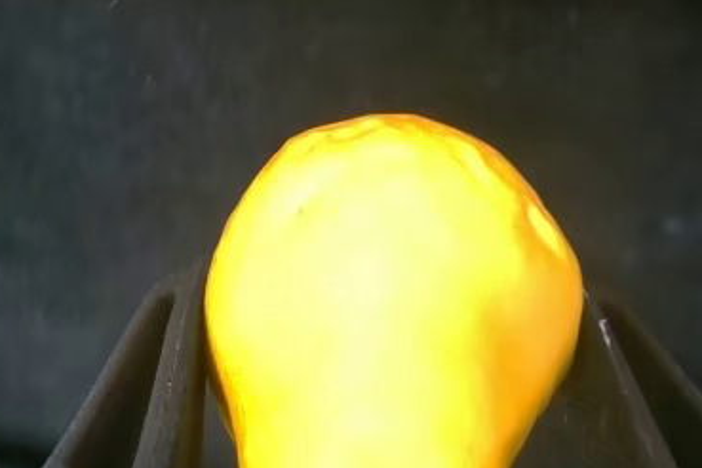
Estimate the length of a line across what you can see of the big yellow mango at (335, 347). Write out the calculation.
Real span ≈ 5.8 cm
Opposite edges: (207, 285), (523, 440)
Span in the image = sqrt((523 - 207)^2 + (440 - 285)^2) = 352 px
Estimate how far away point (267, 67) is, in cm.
15.2
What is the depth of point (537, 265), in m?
0.10
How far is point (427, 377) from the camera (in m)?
0.08
